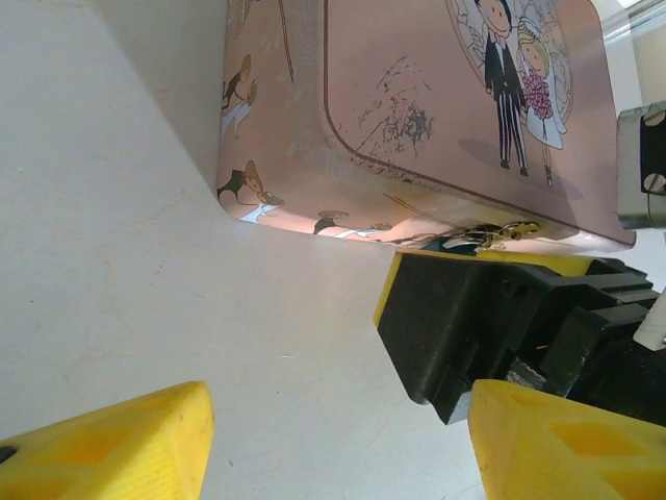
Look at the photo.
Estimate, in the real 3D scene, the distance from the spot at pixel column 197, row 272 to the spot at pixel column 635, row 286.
0.168 m

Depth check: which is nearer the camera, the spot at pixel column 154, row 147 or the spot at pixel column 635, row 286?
The spot at pixel column 635, row 286

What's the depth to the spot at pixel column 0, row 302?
0.133 m

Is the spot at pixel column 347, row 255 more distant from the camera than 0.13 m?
Yes

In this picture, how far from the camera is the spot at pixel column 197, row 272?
0.173 m

